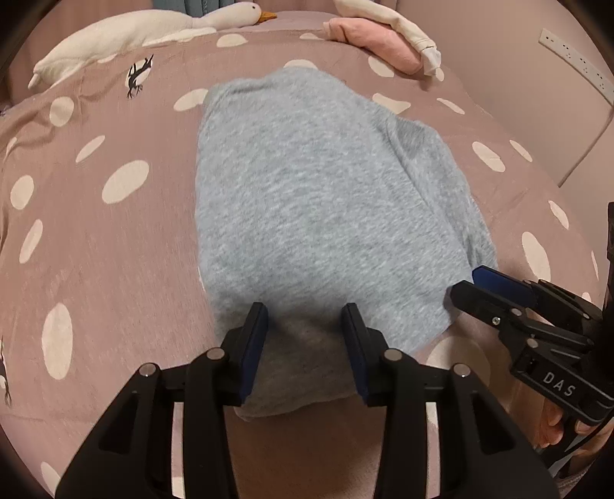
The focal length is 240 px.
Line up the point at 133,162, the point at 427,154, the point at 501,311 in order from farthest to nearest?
1. the point at 133,162
2. the point at 427,154
3. the point at 501,311

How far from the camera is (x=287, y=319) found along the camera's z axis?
0.373 feet

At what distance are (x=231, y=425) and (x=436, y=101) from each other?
1.897 feet

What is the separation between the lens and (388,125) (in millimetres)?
178

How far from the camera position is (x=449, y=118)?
324 millimetres

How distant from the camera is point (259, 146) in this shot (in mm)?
129

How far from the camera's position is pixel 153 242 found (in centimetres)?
16.2

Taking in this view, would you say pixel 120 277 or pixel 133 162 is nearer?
pixel 120 277

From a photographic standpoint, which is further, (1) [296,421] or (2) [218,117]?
(2) [218,117]

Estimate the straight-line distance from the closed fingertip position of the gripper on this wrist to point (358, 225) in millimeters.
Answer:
57

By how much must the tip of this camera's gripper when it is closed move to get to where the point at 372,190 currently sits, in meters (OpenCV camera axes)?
(0.042, -0.074, 0.015)

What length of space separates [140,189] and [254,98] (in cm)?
15.0

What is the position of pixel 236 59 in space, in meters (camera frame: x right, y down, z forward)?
(-0.132, -0.357, 0.315)

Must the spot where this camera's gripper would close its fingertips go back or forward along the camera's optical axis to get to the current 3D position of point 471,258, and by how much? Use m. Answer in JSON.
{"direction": "forward", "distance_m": 0.024}

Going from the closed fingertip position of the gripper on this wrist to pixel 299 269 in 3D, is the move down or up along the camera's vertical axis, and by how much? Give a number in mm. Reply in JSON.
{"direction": "up", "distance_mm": 26}

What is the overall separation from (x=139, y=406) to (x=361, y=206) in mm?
143

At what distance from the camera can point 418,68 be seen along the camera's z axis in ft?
1.176

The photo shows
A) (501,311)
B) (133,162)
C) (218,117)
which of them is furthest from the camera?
(133,162)

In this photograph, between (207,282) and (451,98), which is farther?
(451,98)

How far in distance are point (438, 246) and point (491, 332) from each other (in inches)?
3.64

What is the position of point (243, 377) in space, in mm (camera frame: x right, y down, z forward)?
(-22, 42, 69)

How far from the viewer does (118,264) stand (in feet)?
0.491

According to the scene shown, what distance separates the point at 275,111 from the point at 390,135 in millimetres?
101

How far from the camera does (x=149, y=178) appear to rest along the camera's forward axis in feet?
0.661

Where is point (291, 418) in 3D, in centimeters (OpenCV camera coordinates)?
(-0.9, 9.5, 10.9)

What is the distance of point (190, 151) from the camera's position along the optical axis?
0.222m

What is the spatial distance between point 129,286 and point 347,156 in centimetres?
18.3
